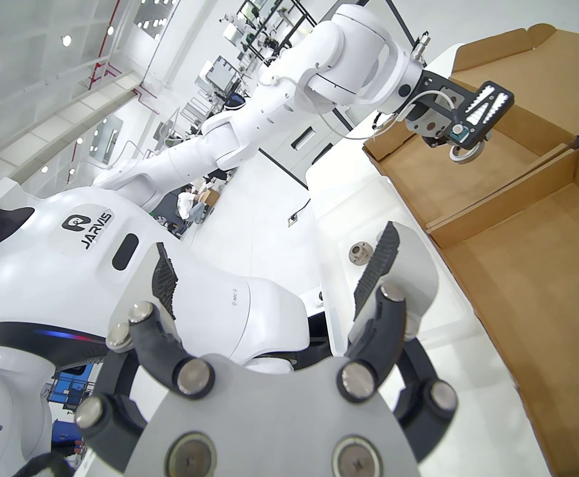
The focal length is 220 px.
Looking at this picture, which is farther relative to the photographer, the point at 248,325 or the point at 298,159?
the point at 298,159

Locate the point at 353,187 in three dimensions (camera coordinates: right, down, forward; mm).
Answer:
(220, -128, 628)

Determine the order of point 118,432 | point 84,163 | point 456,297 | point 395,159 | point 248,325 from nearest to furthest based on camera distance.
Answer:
point 118,432 → point 456,297 → point 248,325 → point 395,159 → point 84,163

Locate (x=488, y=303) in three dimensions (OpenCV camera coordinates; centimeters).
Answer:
(30.3, 10.4, 28.8)

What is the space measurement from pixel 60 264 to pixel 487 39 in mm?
871

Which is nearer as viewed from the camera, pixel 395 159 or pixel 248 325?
pixel 248 325

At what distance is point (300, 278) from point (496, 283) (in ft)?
4.732

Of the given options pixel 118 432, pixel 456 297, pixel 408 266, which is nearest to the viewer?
pixel 118 432

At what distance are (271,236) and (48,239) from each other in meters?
2.121

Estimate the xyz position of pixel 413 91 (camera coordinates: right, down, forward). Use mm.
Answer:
(178, -182, 268)

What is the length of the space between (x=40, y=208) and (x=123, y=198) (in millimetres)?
115

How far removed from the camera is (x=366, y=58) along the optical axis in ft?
0.836

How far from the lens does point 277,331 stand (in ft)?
1.580

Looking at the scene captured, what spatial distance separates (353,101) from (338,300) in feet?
1.131

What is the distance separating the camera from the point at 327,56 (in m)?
0.256

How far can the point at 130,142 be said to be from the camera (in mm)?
5378

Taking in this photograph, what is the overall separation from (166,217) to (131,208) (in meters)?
4.234

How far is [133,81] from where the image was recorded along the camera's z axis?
5117mm

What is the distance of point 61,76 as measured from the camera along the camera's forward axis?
3.978m

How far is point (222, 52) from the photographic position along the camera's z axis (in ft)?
14.436

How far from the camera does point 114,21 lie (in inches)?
165.77

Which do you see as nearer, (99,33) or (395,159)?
(395,159)

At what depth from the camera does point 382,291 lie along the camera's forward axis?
78 millimetres
